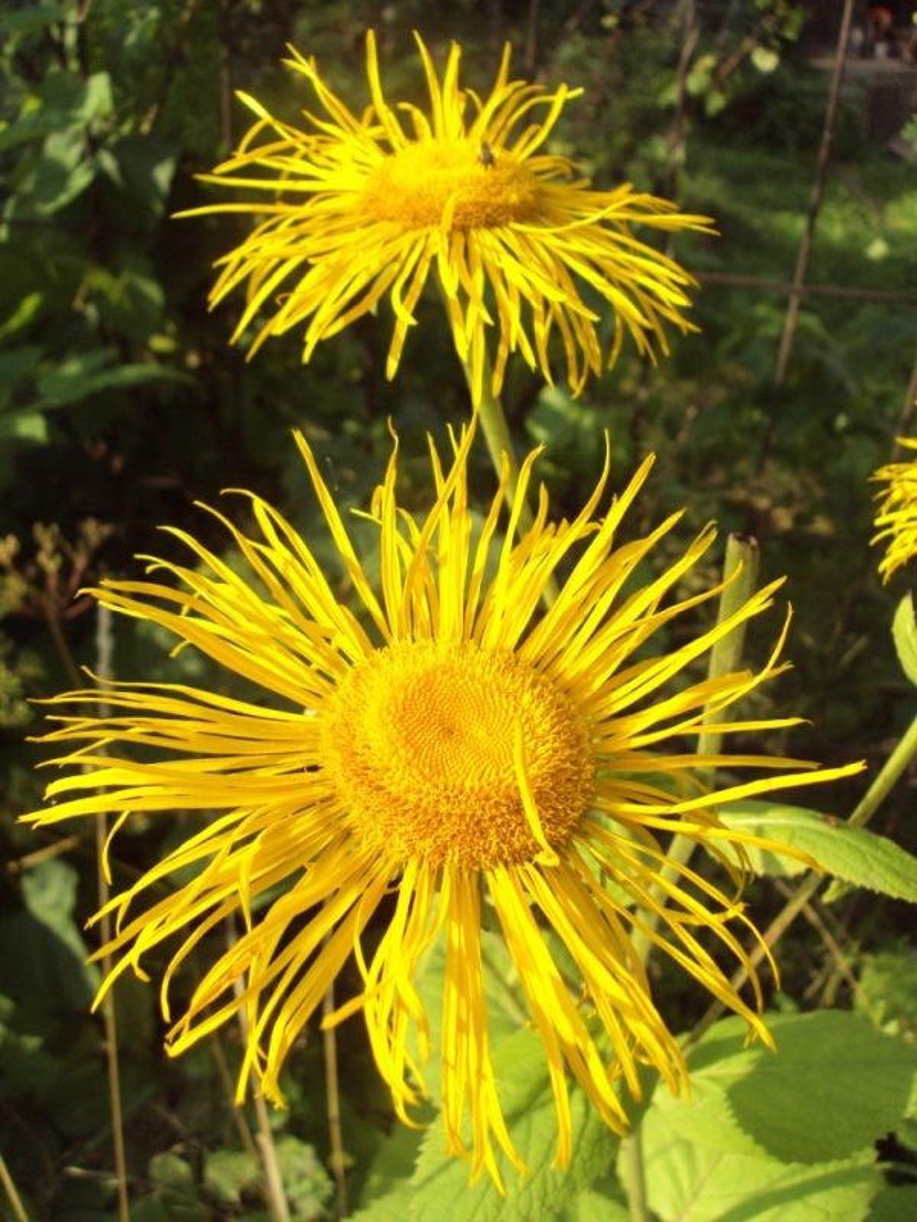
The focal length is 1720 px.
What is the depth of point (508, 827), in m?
0.256
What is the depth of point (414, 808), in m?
0.258
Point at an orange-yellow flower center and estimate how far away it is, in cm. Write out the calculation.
Location: (456, 756)
Endpoints: (321, 717), (593, 790)
Size in the image = √((593 - 321)² + (790 - 717)²) = 282 px
True size ≈ 4.3 cm
Depth = focal length · true size / size in the image = 1720 · 4.3 / 282 = 26.2 cm
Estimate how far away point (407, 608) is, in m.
0.287
